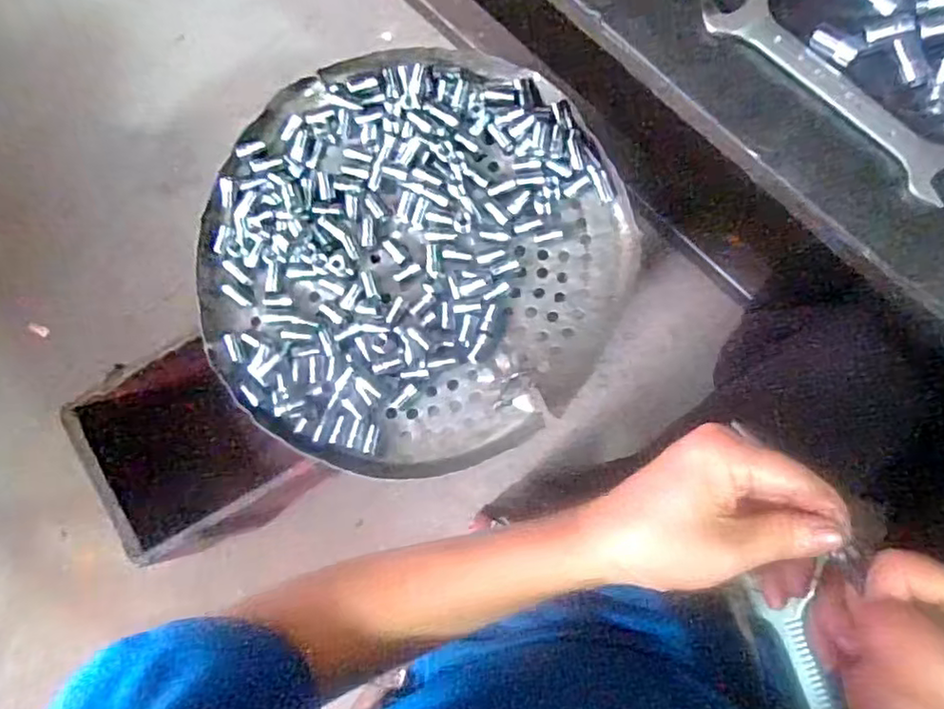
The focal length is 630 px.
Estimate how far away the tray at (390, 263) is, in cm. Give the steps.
Endpoints: (195, 260), (641, 257)
Physical size ≈ 40.5 cm
Size in pixels = √((641 - 195)² + (260 - 257)²) = 446 px
Depth = focal length × physical size / size in pixels = 630 × 40.5 / 446 = 57.2 cm
